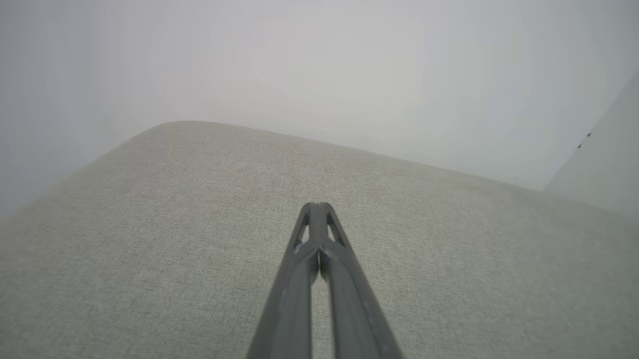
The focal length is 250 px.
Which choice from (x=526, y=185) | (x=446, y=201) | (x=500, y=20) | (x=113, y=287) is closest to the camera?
(x=113, y=287)

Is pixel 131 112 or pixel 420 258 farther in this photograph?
pixel 131 112

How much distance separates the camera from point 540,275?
26.2 centimetres

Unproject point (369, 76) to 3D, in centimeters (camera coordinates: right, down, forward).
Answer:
(12.1, -21.8, 57.3)

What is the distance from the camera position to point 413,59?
1.806 feet

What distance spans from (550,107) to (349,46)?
0.529 metres

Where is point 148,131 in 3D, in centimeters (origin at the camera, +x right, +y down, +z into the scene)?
(-30.2, -6.7, 43.3)

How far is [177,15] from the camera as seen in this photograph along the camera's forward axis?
519 millimetres

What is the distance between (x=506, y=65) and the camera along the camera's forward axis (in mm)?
548

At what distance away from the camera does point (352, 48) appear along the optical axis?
1.783 ft

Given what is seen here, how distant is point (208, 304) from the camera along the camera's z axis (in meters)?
0.186

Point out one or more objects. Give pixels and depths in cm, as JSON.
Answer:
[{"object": "counter", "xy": [150, 225], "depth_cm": 24.0}]

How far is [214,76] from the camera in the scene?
1.913ft

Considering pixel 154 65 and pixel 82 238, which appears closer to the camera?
pixel 82 238

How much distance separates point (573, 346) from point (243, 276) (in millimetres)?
305

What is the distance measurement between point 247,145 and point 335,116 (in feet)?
0.926

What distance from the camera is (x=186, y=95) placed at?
607mm

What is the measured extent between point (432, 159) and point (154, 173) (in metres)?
0.640
